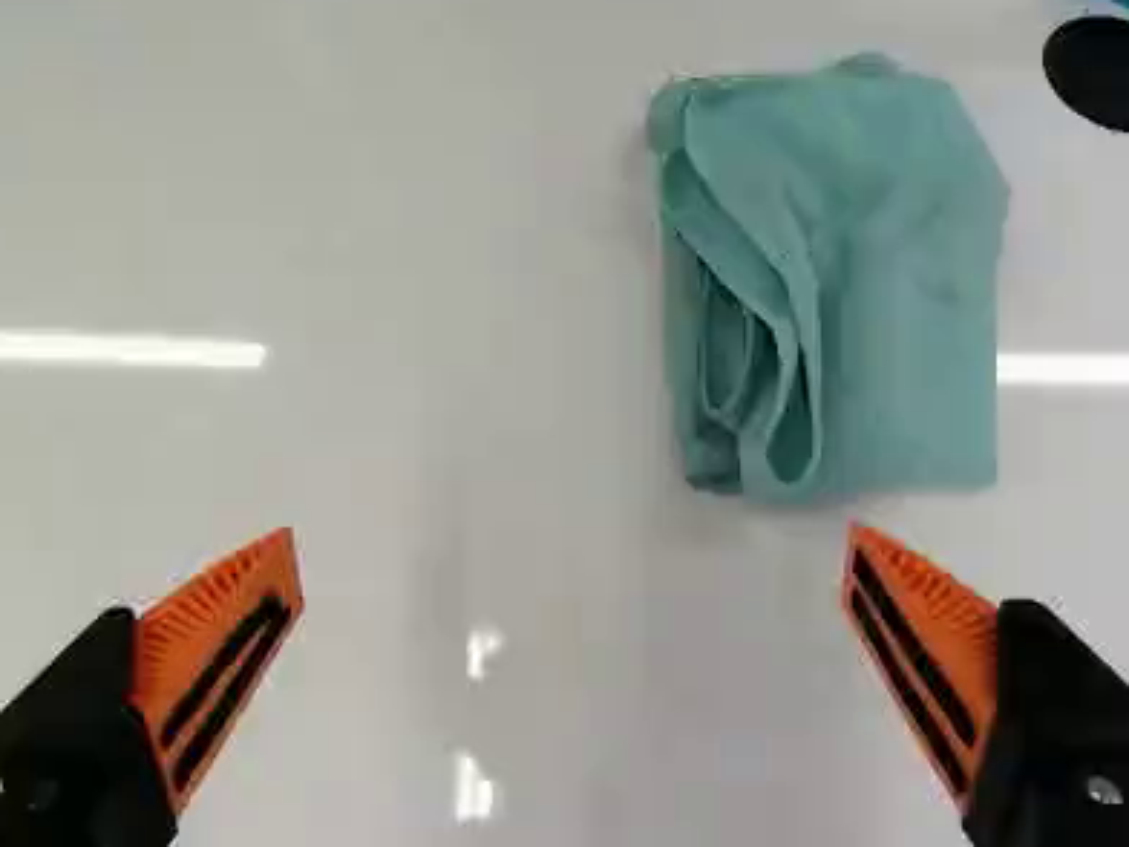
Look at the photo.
Prompt: How far away from the viewer does the folded green towel sit? Roughly is fine.
Response: 337 millimeters

Prompt: From this photo, how wide is the folded green towel? Roughly is fine.
Response: 167 millimeters

